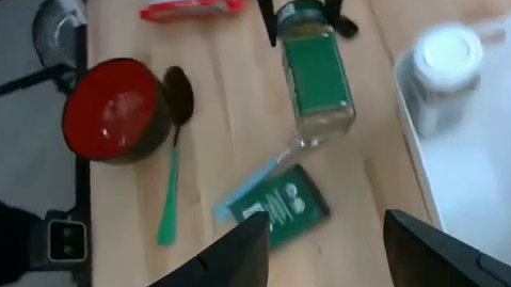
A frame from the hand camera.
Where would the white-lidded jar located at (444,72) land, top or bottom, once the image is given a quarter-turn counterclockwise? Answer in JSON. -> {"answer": "top"}
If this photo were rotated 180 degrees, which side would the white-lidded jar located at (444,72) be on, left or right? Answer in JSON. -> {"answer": "left"}
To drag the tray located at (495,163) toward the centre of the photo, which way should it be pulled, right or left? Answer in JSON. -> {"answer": "left"}
